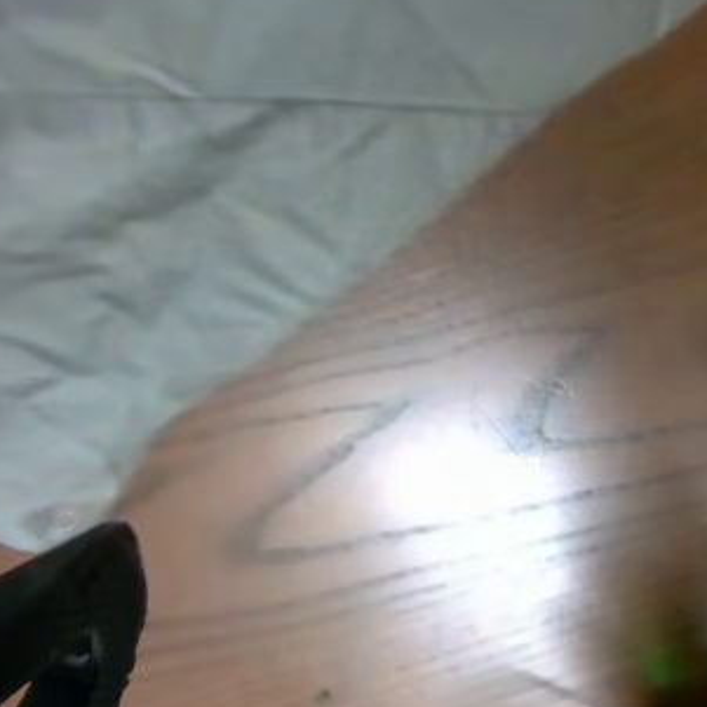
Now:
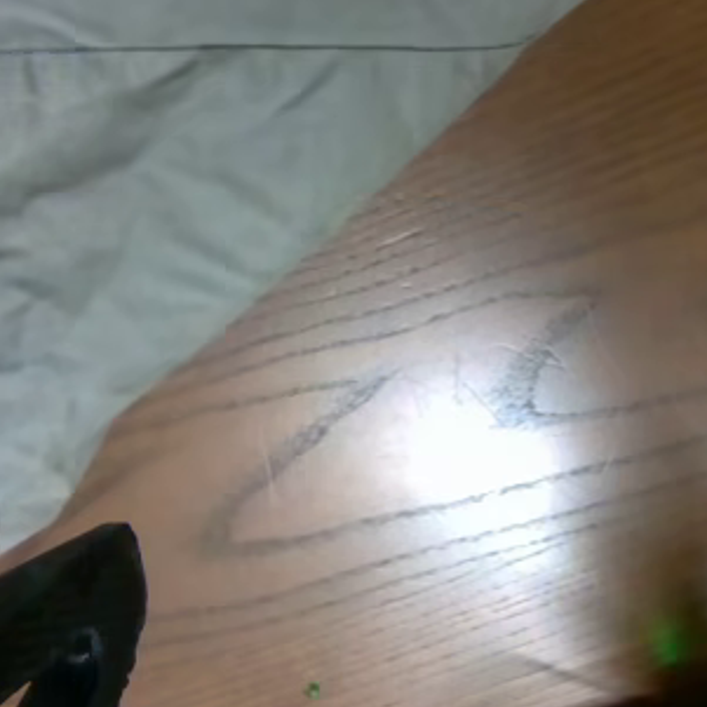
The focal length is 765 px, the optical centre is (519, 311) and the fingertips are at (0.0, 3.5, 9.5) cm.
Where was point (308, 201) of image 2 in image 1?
[356, 237]
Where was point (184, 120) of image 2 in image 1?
[256, 162]
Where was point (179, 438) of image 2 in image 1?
[219, 450]
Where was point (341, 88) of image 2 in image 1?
[391, 141]
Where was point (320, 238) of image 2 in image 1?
[363, 270]
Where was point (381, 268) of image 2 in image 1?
[411, 301]
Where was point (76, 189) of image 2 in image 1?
[160, 216]
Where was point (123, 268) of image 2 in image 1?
[192, 287]
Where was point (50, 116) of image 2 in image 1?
[145, 153]
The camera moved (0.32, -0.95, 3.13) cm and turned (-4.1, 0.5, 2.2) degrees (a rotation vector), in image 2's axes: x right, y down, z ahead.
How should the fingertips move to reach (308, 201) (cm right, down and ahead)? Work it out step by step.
In image 1: (356, 237)
Lens distortion: small
Without the rotation = (356, 237) rotated by (4.1, -0.5, -2.2) degrees = (344, 188)
Shift in x = 344 - 308 = 36 px
Pixels from centre = 344 - 519 = -175 px
Depth = (focal length × move right - pixels from centre × move ahead) / shift = (765 × 0.32 - (-175) × 3.13) / 36 = (244.8 - (-547.75)) / 36 = 792.55 / 36 = 22.0 cm
Right of the camera = (x - centre x) × depth / focal length = (308 - 519) × 22.0 / 765 = -6.1 cm
Down from the camera = (y - centre y) × depth / focal length = (201 - 311) × 22.0 / 765 = -3.2 cm
From the fingertips = (right, down, depth) - fingertips = (-6.1, -3.2, 22.0) - (0.0, 3.5, 9.5) = (-6.1, -6.7, 12.5) cm
Between the fingers? no
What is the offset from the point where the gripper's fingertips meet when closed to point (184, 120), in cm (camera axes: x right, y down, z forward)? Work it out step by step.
In image 1: (256, 162)
Lens distortion: small
Without the rotation = (256, 162) rotated by (4.1, -0.5, -2.2) degrees = (237, 114)
Shift in x = 237 - 184 = 53 px
Pixels from centre = 237 - 519 = -282 px
Depth = (focal length × move right - pixels from centre × move ahead) / shift = (765 × 0.32 - (-282) × 3.13) / 53 = (244.8 - (-882.66)) / 53 = 1127.46 / 53 = 21.3 cm
Right of the camera = (x - centre x) × depth / focal length = (184 - 519) × 21.3 / 765 = -9.3 cm
Down from the camera = (y - centre y) × depth / focal length = (120 - 311) × 21.3 / 765 = -5.3 cm
From the fingertips = (right, down, depth) - fingertips = (-9.3, -5.3, 21.3) - (0.0, 3.5, 9.5) = (-9.3, -8.8, 11.8) cm
Between the fingers? no
